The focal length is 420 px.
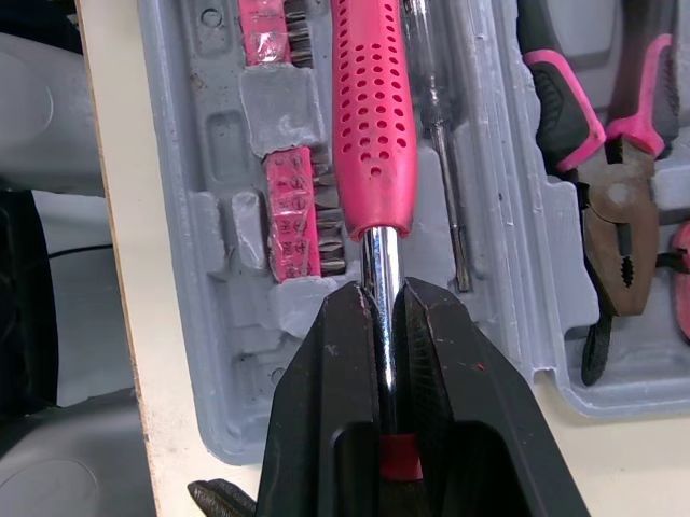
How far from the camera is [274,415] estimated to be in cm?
6.2

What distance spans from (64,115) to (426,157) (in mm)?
235

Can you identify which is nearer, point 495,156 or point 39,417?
point 495,156

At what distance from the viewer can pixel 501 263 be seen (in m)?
0.15

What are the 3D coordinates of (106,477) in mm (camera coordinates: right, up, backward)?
(-151, -138, -261)

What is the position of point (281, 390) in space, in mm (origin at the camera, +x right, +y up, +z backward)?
(-10, -21, -66)

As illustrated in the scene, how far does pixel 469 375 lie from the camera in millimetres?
62

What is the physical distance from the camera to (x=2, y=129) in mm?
237

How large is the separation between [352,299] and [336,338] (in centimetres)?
1.5

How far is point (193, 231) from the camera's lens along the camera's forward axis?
154mm

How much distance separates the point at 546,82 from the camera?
0.491ft

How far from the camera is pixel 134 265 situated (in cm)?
17.4

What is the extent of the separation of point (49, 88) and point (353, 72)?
23.6cm

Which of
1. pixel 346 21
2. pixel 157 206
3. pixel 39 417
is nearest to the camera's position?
pixel 346 21

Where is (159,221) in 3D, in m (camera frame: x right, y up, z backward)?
(-0.077, 0.016, -0.172)

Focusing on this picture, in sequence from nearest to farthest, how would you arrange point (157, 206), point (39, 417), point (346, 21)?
point (346, 21) → point (157, 206) → point (39, 417)

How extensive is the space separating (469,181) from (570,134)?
0.04m

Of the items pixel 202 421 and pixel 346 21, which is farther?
pixel 202 421

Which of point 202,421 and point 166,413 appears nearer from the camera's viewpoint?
point 202,421

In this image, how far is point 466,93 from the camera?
0.15 meters

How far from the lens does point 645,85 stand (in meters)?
0.15

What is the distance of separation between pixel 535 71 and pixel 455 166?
0.04 m

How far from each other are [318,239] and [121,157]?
9.3cm
